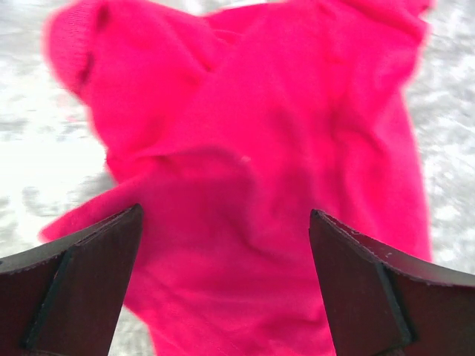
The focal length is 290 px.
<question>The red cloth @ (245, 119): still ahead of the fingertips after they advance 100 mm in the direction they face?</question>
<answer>no</answer>
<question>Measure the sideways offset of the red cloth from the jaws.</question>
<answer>10 mm to the right</answer>
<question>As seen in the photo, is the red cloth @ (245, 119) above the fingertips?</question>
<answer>yes</answer>
